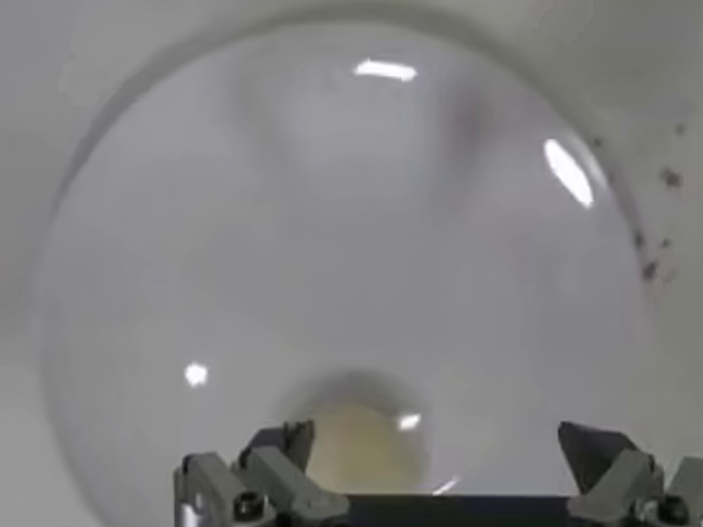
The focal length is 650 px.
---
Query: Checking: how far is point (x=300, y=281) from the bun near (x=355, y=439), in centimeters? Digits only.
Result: 9.2
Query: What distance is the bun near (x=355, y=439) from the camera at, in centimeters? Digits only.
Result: 35.5
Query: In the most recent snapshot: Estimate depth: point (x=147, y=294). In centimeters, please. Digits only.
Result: 34.3
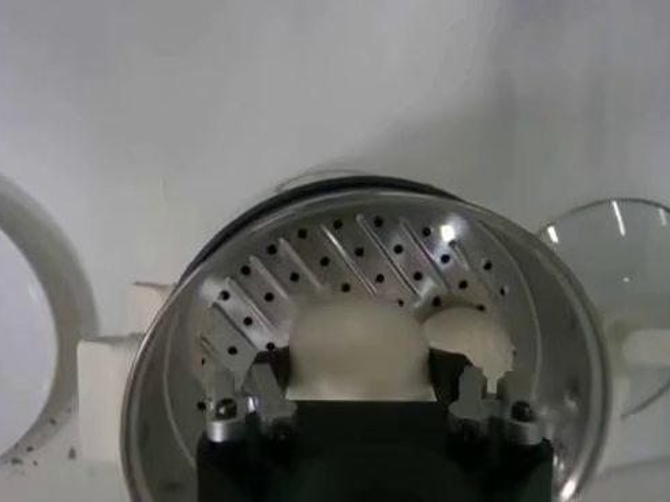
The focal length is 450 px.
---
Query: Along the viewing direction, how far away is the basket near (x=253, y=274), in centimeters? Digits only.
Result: 30.5
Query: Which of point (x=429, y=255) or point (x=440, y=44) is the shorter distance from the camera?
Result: point (x=429, y=255)
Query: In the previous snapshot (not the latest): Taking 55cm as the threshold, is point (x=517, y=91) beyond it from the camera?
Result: no
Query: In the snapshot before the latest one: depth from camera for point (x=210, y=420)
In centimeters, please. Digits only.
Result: 35.0
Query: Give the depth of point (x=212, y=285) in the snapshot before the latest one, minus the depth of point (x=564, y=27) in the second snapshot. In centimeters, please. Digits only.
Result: -9.6
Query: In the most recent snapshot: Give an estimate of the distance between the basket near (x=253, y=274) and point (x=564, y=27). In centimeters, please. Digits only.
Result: 39.3
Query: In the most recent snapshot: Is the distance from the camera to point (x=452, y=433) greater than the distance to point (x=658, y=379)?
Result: no
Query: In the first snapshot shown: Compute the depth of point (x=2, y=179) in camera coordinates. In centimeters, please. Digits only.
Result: 34.5
